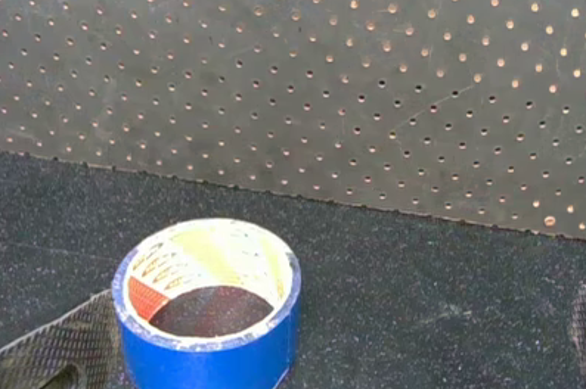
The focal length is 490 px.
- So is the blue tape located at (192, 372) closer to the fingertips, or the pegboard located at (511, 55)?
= blue tape
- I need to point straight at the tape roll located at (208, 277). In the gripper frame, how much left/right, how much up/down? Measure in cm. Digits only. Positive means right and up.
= (-8.7, -13.7)
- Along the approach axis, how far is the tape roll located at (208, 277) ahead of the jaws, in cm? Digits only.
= 14.8
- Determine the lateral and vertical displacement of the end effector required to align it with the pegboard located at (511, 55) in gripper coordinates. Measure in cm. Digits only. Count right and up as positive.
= (10.5, -2.4)
